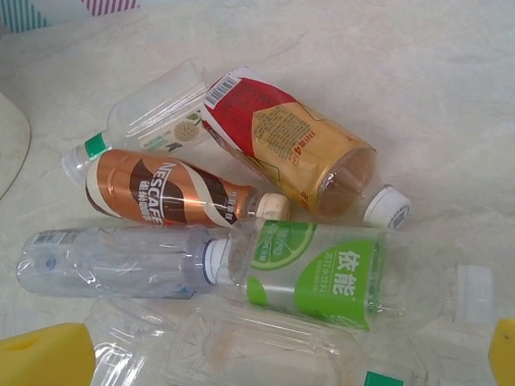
Does moving the gripper forward 10in result in the fingertips stopping short of the red-and-gold bottle at (288, 143)?
Answer: no
Determine whether the green-labelled bottle at (318, 271) is down or up from the red-and-gold bottle at (288, 143) in the image.
Answer: down
quick one: does the brown coffee bottle at (167, 190) move right or left to get to the green-labelled bottle at (318, 271)?
Answer: right
From the brown coffee bottle at (167, 190), which vertical direction in the image leads to the green-labelled bottle at (318, 271)? Say up or down.
Answer: down
The brown coffee bottle at (167, 190) is the destination. Which way should the red-and-gold bottle at (288, 143) be pushed: left or right?
Answer: left
